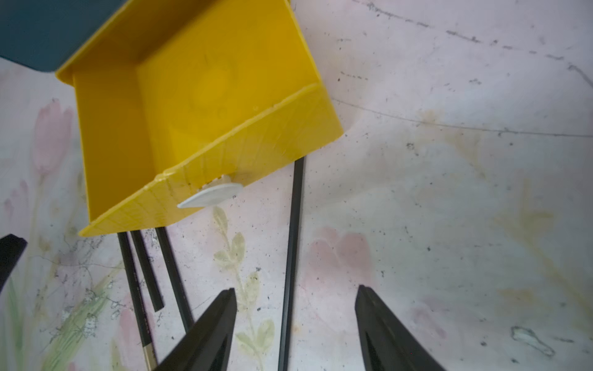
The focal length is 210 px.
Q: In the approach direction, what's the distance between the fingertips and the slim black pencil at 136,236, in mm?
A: About 109 mm.
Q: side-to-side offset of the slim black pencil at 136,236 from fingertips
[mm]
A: Left by 168 mm.
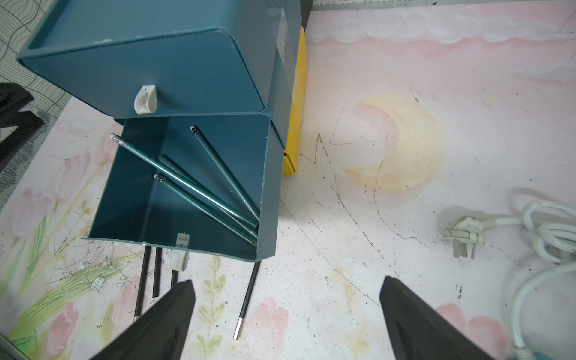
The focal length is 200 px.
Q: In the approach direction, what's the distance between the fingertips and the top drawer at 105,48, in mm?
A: About 92 mm.
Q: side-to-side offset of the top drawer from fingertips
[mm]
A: Left by 122 mm.
